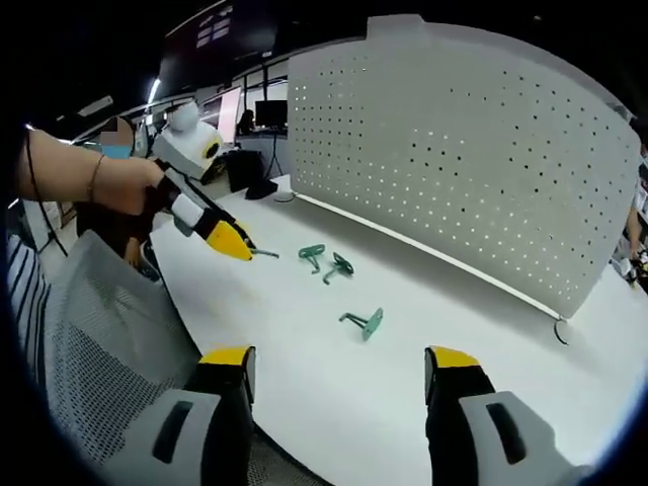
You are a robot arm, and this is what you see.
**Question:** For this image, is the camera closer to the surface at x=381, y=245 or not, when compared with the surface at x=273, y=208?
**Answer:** Yes

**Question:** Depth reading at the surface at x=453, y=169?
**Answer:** 27.3 centimeters

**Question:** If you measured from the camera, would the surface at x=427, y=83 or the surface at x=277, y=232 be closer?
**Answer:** The surface at x=427, y=83

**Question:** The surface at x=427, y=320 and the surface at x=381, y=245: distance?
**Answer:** 16.9 centimeters

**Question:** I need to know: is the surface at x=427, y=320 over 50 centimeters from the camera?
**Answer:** No

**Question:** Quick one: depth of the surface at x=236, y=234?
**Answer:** 19.2 centimeters

